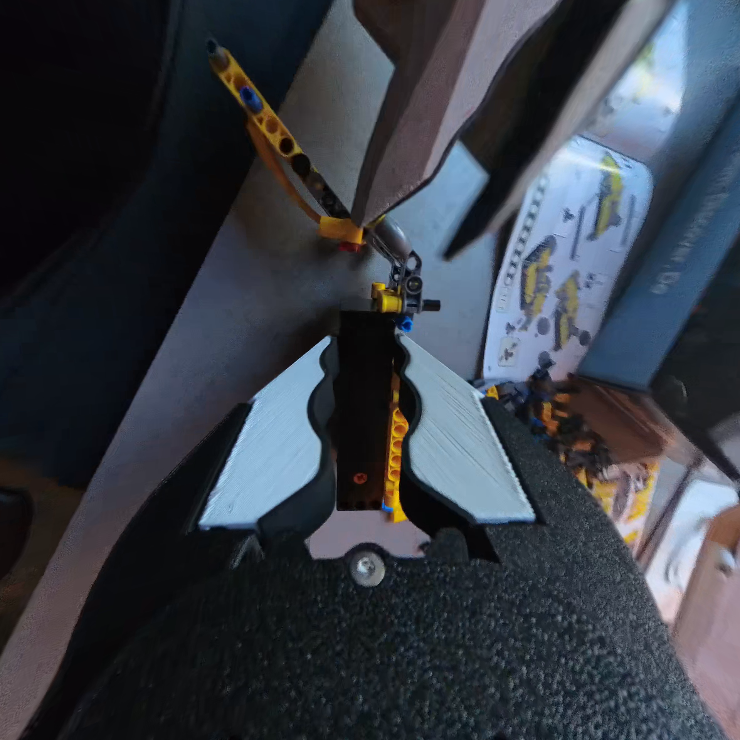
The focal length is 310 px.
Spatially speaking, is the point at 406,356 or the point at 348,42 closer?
the point at 406,356

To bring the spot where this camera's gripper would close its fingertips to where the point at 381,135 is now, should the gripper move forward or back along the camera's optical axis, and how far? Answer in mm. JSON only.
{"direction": "back", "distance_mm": 64}

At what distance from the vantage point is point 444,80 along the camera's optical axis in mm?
75

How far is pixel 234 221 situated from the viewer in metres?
0.16

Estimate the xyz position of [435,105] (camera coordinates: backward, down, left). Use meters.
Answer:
(-0.079, -0.067, -0.017)

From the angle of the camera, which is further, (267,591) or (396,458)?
(396,458)

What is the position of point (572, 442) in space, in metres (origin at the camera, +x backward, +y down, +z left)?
(-0.292, 0.068, -0.191)

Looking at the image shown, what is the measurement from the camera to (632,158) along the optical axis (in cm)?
24.5

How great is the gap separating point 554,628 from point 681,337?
1.260 feet

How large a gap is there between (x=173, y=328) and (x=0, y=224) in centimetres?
10.7

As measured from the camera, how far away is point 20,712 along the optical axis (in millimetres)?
179

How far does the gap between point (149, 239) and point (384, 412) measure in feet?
0.69

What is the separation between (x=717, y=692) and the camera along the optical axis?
0.34m

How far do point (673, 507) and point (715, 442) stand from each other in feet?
0.75

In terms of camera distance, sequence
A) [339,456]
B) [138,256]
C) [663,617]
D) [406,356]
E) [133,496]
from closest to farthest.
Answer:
[406,356]
[339,456]
[133,496]
[138,256]
[663,617]

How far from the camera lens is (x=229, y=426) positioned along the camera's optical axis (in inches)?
3.36

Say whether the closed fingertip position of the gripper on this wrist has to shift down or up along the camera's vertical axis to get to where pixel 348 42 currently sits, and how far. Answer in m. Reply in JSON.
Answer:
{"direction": "up", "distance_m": 0.156}

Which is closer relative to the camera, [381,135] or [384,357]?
[381,135]

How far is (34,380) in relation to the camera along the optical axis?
8.22 inches

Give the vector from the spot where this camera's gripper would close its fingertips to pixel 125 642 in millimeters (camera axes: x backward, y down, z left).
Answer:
(106, 55, 36)

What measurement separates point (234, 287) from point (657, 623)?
0.621ft

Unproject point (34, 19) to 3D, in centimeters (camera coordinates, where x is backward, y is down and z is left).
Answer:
(-12.6, -14.3, 13.7)

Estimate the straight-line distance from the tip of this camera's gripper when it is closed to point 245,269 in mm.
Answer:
80

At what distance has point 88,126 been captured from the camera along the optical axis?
0.17 meters

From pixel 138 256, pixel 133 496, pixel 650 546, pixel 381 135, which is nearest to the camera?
pixel 381 135

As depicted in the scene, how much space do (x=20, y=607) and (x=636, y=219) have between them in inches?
22.05

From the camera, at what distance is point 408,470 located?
7.4 cm
